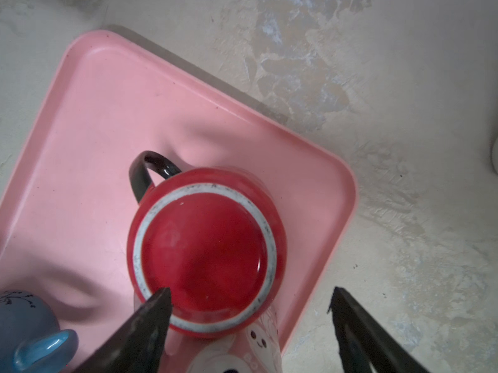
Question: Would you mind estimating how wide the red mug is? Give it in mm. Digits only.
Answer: 77

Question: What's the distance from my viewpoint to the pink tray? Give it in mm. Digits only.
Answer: 183

